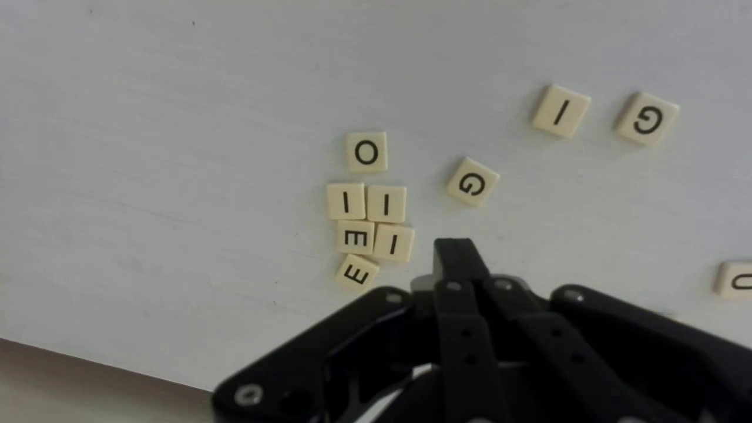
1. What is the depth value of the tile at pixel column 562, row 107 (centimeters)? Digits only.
18.6
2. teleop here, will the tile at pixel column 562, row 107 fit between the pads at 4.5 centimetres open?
yes
